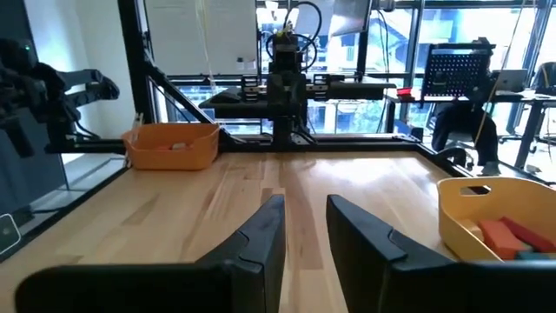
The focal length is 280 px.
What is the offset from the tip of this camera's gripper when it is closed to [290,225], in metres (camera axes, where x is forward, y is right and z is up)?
(0.324, -0.001, -0.085)

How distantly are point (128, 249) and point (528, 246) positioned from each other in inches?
19.90

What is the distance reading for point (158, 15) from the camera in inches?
114.41

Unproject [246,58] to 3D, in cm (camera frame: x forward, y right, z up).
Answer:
(307.4, -41.1, 107.0)

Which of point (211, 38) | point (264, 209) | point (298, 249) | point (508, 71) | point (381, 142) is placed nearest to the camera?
point (264, 209)

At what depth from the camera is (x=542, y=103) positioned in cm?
246.9

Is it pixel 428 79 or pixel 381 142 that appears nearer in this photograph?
pixel 381 142

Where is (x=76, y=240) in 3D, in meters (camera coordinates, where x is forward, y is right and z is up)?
(0.396, -0.292, -0.117)

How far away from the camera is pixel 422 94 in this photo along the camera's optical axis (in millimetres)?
2228

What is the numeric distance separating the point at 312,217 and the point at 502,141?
147.38 inches

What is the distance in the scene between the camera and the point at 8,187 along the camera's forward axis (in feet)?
6.371

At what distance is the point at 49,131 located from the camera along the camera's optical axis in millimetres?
740

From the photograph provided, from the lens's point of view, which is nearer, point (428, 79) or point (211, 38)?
point (428, 79)

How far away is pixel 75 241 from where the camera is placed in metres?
0.394

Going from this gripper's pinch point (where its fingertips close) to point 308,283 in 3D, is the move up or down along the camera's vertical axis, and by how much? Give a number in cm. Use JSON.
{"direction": "down", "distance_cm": 12.5}

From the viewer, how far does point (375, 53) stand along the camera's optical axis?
346.2 centimetres

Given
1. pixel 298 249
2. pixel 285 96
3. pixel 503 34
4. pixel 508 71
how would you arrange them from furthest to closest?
pixel 503 34, pixel 508 71, pixel 285 96, pixel 298 249

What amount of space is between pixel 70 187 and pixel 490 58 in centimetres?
359.4

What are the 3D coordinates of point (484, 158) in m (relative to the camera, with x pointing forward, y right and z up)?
(2.667, 1.895, -0.012)

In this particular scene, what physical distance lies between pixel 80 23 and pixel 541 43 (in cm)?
503.7

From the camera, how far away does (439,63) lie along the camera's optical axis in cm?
213.1

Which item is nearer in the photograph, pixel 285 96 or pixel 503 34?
pixel 285 96

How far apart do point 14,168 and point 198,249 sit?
7.881 feet

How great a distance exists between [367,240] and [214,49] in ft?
10.770

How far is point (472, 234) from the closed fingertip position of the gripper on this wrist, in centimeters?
29.4

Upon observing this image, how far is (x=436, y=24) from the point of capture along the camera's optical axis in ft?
11.129

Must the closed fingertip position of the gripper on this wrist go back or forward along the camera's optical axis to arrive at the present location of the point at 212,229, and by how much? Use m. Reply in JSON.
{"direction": "forward", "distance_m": 0.313}
